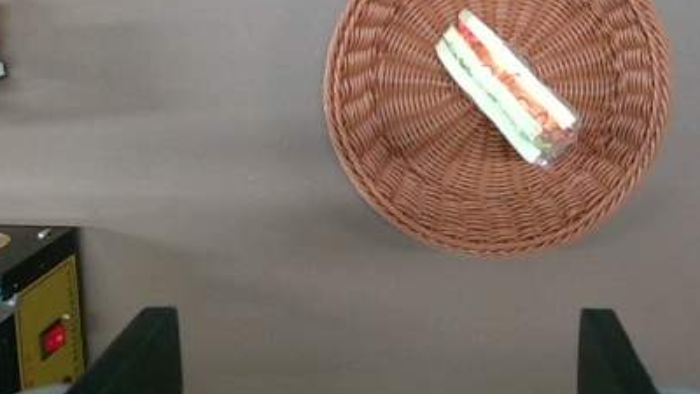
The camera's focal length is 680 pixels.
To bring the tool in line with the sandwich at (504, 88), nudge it right.
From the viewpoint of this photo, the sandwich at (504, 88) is 54.5 centimetres away.
